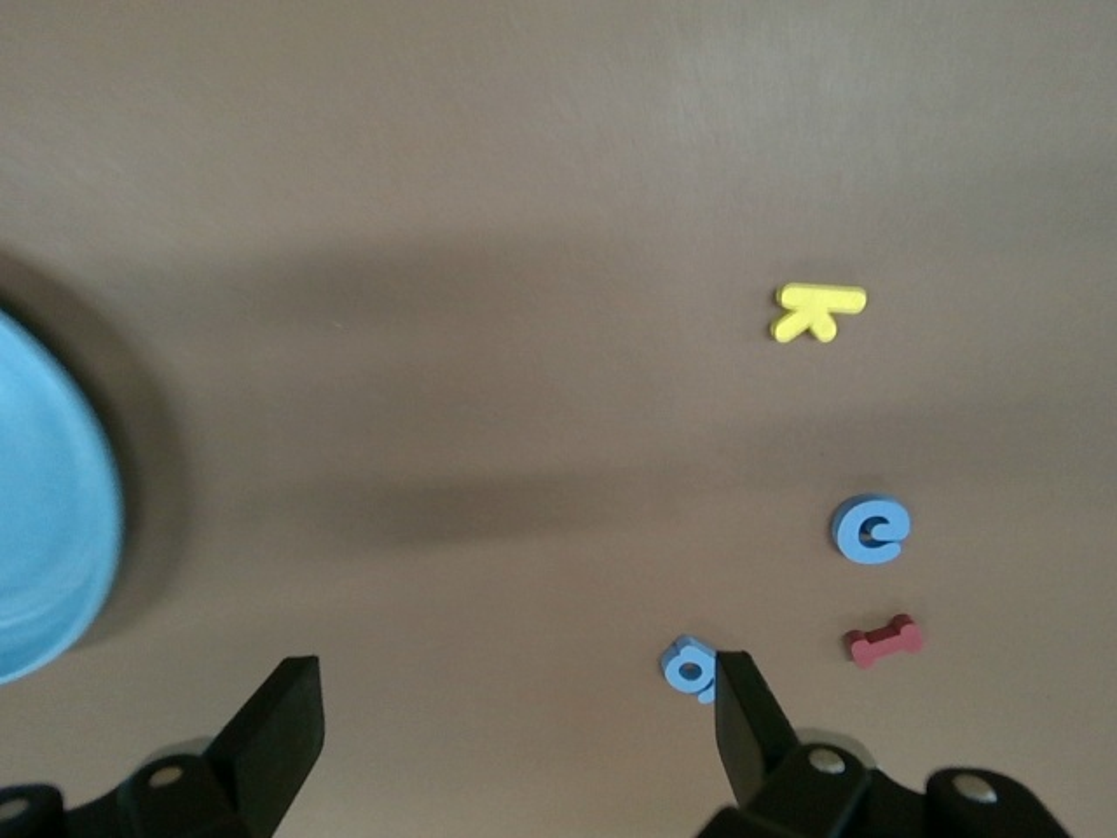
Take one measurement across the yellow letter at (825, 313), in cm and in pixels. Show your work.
Real size ≈ 3.0 cm
Endpoints: (781, 313), (859, 313)
Size in the image = 859 - 781 = 78 px
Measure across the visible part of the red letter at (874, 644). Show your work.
Real size ≈ 3.4 cm
Endpoints: (849, 653), (920, 628)
Size in the image = √((920 - 849)² + (653 - 628)²) = 75 px
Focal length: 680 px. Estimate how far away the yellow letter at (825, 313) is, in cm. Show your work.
Depth = focal length × real size / size in the image = 680 × 3.0 / 78 = 26.2 cm
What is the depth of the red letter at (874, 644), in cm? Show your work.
Depth = focal length × real size / size in the image = 680 × 3.4 / 75 = 30.8 cm
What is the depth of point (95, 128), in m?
0.25
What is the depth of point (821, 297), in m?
0.26
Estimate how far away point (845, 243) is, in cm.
26.2
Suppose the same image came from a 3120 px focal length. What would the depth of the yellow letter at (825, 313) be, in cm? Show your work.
Depth = focal length × real size / size in the image = 3120 × 3.0 / 78 = 120.0 cm
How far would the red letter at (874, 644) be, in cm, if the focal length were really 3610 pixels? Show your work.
Depth = focal length × real size / size in the image = 3610 × 3.4 / 75 = 163.7 cm
